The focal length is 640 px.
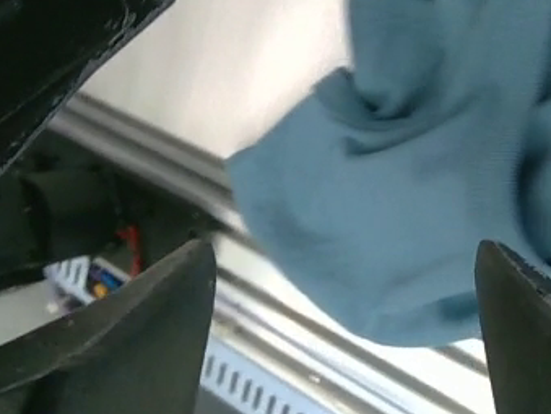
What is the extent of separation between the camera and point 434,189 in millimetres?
265

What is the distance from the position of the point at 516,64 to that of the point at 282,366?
0.807 ft

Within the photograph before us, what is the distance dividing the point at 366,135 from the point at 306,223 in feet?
0.233

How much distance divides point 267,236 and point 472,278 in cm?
13.7

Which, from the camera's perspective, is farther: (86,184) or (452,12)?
(86,184)

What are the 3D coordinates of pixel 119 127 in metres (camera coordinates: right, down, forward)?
(-0.110, -0.058, 0.470)

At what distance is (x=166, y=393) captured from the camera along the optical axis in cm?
11.7

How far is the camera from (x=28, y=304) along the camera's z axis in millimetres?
566

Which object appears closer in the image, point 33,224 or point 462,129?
point 462,129

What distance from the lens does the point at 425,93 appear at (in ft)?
0.968

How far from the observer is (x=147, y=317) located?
0.105m

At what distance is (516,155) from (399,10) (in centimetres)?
8.6

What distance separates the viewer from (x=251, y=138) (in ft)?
1.322

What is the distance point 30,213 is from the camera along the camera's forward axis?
40.5 centimetres

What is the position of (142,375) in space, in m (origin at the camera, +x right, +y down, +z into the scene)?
(-0.020, 0.026, 0.104)

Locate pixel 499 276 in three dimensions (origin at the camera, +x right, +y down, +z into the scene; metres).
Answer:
(0.046, 0.014, 0.126)

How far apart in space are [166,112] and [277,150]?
11.4cm

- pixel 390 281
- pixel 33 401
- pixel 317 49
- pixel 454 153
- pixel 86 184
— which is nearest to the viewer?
pixel 33 401

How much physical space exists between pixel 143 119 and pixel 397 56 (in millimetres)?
223

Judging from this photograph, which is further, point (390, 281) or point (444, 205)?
point (390, 281)

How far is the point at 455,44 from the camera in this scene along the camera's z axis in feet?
0.886

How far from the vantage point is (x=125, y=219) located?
46.3 cm

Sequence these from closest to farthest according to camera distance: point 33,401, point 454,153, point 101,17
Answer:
point 33,401
point 101,17
point 454,153
